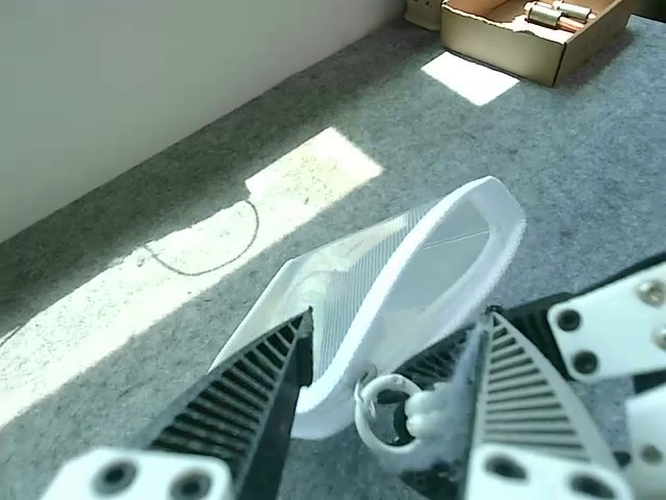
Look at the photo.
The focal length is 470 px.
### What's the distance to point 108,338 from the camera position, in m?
Approximately 0.371 m.

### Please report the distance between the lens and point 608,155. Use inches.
Point 608,155 sits about 16.1 in away.

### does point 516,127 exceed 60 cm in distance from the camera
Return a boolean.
False

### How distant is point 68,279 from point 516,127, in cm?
Roughly 43.5 cm.

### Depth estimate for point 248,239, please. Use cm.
Around 41.3 cm.

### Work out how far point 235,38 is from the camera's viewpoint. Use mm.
Somewhere near 508 mm.

